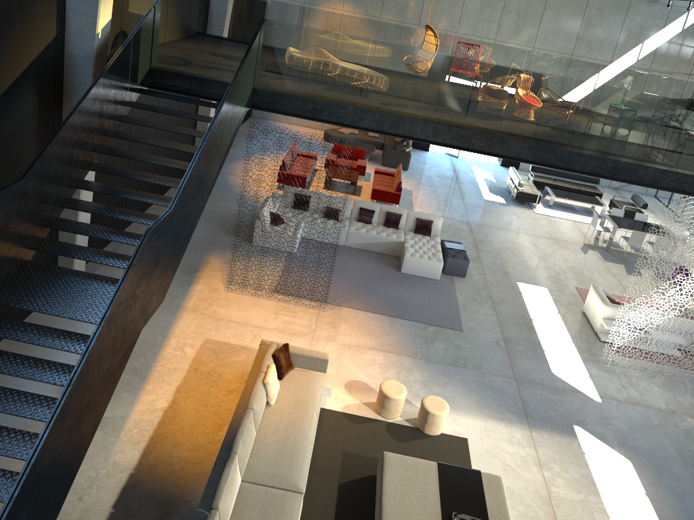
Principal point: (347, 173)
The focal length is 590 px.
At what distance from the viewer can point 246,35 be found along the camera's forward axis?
3014 centimetres

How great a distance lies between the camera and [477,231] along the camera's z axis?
16028 mm

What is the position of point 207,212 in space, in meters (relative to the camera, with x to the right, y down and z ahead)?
(-3.30, 0.92, 14.03)

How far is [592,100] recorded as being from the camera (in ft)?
68.6

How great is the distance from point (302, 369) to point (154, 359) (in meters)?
2.23

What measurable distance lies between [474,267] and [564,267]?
2.61m

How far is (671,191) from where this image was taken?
9647 mm

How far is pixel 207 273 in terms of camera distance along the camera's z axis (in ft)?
37.4

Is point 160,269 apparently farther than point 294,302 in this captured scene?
No

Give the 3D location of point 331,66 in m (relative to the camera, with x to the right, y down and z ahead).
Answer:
(-0.46, -3.23, 18.02)

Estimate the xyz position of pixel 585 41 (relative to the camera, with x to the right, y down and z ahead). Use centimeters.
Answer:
(849, -469, 2120)

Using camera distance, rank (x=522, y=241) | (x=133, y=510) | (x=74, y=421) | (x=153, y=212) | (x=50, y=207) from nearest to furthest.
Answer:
(x=74, y=421) → (x=133, y=510) → (x=50, y=207) → (x=153, y=212) → (x=522, y=241)

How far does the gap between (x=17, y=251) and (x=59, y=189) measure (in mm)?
981

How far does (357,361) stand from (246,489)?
341 cm

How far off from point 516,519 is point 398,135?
18.5 ft

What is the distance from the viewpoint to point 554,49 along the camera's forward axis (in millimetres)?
21354

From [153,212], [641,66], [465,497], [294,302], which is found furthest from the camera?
[641,66]

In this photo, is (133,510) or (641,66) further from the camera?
(641,66)

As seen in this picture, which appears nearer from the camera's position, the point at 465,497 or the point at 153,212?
the point at 465,497

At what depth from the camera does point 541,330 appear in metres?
11.7

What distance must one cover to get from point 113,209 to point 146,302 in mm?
1890

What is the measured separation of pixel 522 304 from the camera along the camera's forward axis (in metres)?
12.6

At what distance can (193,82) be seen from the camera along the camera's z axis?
32.4ft
